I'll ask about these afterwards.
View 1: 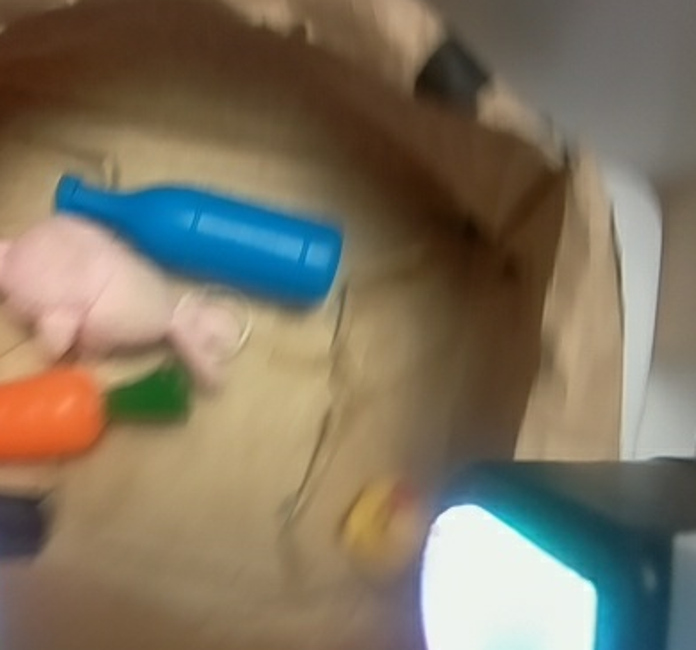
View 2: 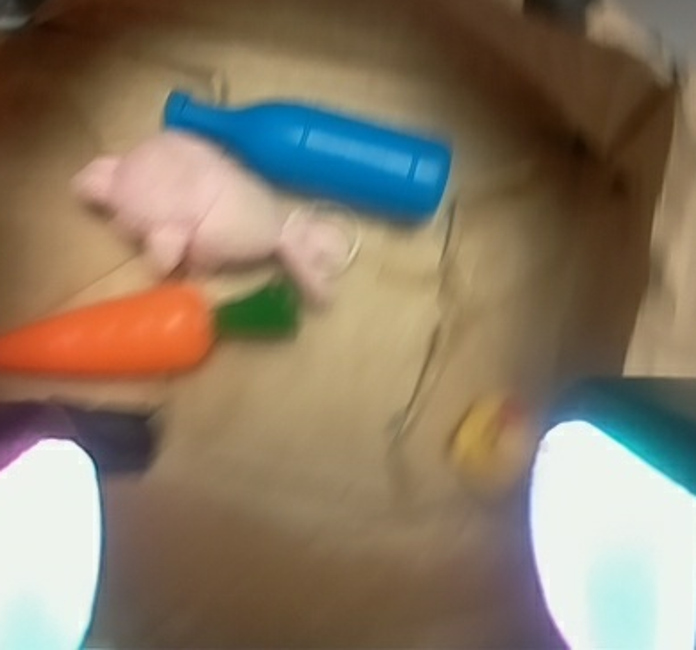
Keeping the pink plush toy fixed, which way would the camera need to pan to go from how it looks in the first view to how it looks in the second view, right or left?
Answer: left
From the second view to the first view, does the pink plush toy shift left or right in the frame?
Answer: left
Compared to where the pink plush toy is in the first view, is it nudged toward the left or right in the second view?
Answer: right
